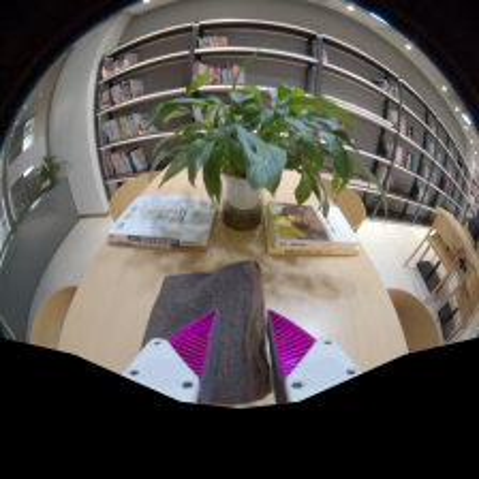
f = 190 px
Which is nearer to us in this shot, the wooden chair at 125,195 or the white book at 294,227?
white book

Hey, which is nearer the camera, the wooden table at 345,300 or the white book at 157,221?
wooden table

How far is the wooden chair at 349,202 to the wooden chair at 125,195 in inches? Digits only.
39.1

